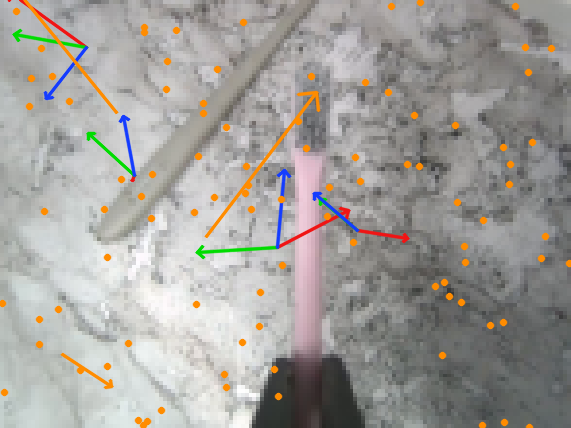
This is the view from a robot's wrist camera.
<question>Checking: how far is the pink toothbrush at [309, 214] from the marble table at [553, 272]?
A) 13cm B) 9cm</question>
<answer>A</answer>
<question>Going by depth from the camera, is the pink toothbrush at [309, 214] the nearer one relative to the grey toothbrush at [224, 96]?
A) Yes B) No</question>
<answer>A</answer>
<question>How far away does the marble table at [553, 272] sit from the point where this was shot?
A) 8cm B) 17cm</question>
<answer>B</answer>
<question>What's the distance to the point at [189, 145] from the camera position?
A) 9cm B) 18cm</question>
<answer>B</answer>
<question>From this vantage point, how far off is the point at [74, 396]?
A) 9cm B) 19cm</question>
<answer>B</answer>
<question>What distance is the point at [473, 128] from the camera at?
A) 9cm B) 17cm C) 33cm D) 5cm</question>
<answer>B</answer>
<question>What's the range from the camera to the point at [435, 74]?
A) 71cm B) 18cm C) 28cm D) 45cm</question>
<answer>B</answer>
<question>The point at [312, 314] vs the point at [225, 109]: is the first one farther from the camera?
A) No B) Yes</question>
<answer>A</answer>
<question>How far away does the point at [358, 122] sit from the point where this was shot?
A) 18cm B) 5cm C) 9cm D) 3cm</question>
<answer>A</answer>
